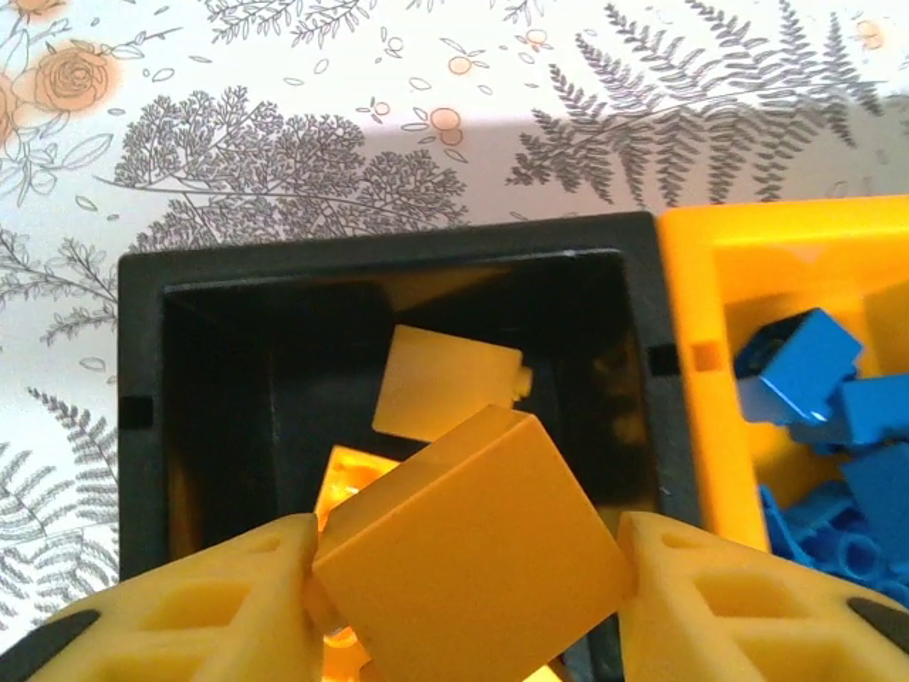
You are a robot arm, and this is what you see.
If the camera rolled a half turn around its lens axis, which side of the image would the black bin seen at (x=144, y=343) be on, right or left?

right

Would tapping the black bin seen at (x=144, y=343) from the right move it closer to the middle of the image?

no

